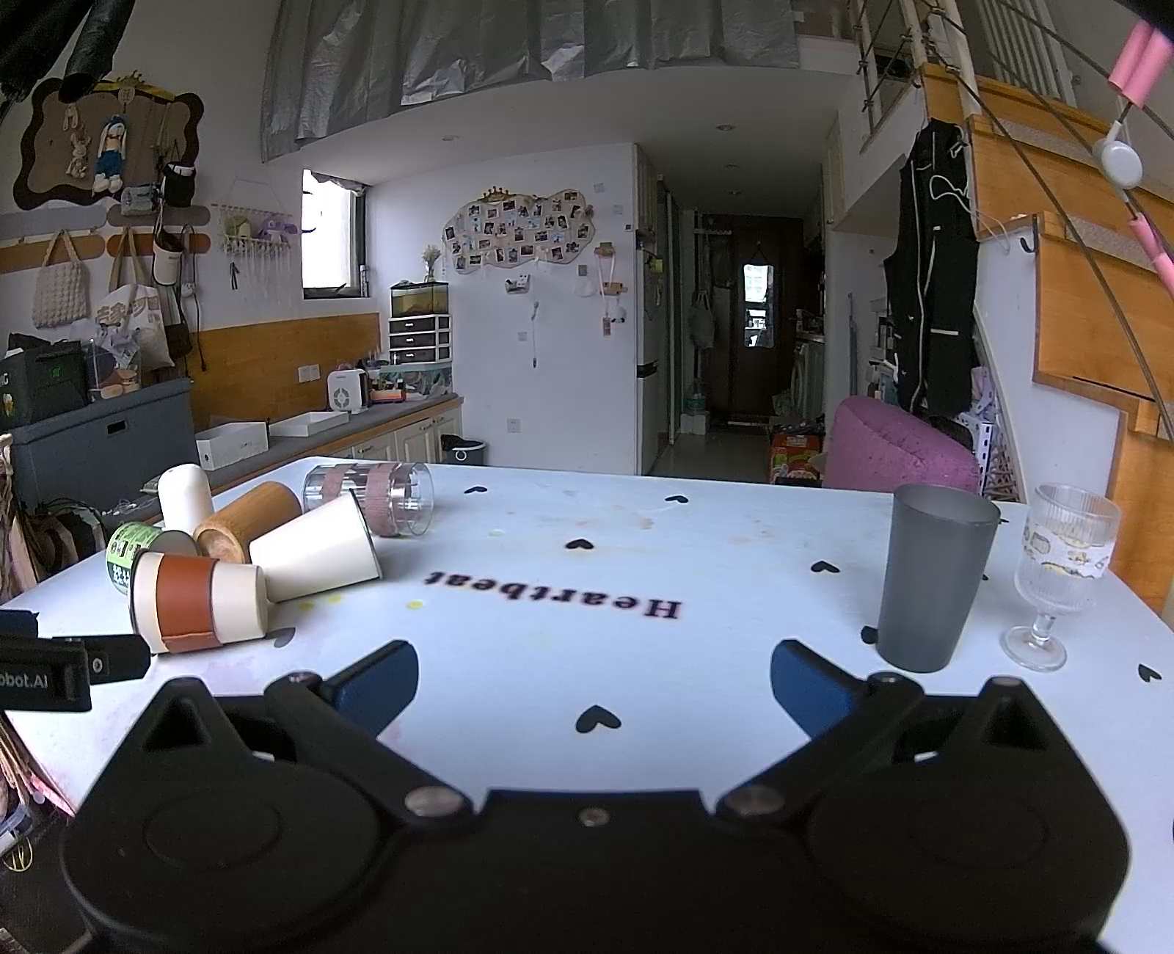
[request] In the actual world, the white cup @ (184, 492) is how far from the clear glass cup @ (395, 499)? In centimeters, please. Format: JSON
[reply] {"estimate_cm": 24}
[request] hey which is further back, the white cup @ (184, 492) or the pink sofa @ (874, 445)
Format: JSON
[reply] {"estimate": "pink sofa"}
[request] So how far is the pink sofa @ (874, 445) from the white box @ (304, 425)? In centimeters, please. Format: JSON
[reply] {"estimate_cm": 221}
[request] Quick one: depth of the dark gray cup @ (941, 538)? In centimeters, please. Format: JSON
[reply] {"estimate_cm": 28}
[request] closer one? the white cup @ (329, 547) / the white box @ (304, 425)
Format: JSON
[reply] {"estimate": "white cup"}
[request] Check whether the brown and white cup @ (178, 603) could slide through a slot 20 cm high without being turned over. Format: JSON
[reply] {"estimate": true}
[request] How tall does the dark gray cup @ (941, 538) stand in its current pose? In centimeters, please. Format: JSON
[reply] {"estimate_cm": 11}
